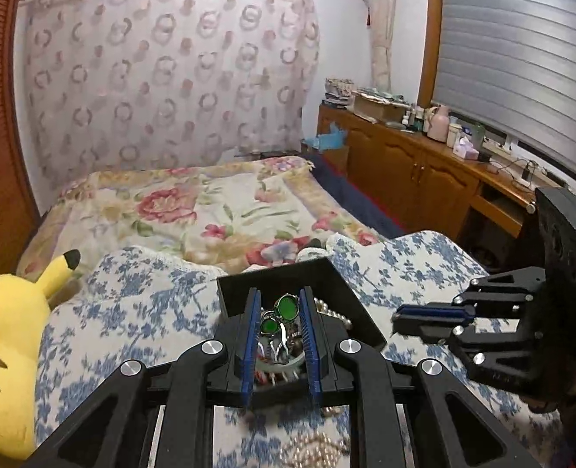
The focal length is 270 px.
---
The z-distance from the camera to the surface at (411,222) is 156 centimeters.
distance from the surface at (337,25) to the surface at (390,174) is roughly 143 centimeters
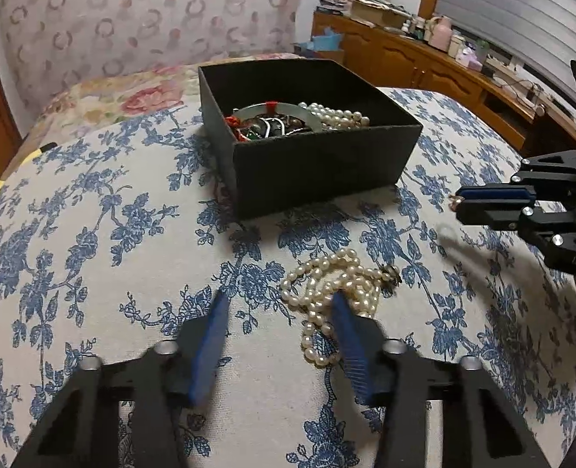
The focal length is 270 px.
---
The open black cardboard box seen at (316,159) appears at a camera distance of 14 centimeters.
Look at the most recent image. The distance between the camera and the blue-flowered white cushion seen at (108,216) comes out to 15 centimeters.
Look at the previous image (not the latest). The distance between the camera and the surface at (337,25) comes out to 177 centimeters.
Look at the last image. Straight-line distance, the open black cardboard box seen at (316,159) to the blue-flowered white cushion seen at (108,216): 14 centimeters.
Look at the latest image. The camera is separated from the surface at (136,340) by 11 centimeters.
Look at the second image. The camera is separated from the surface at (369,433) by 10 centimeters.
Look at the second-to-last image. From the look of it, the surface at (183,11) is 128 centimeters from the camera.
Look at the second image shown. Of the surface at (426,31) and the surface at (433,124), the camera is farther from the surface at (426,31).
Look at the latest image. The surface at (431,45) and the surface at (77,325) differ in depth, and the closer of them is the surface at (77,325).
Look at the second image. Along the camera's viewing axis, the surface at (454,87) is 103 centimeters out.
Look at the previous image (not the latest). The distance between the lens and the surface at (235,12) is 143 centimeters.
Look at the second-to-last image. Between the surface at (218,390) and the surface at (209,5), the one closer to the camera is the surface at (218,390).
